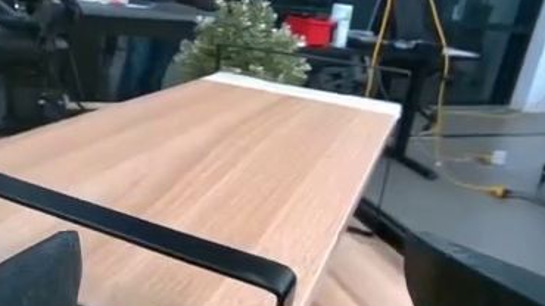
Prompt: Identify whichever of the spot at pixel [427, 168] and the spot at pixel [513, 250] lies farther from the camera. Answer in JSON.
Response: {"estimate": "spot at pixel [427, 168]"}

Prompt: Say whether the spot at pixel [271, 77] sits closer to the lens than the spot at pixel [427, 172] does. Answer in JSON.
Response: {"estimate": true}

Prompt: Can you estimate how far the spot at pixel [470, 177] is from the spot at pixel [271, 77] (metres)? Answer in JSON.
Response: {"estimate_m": 2.94}

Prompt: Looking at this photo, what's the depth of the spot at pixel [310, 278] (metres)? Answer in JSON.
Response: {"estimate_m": 0.17}

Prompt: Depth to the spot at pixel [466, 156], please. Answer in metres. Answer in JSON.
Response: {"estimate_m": 3.75}

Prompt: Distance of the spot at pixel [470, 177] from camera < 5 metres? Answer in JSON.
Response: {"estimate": true}

